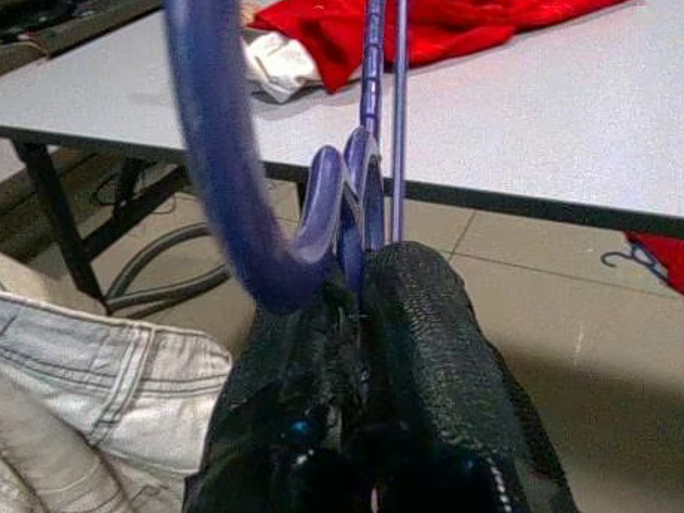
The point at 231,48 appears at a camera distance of 0.053 meters.
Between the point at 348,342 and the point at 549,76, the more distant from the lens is the point at 549,76.
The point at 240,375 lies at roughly 0.067 meters from the camera.
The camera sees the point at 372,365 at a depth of 0.071 meters.
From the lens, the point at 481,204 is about 0.378 meters away.
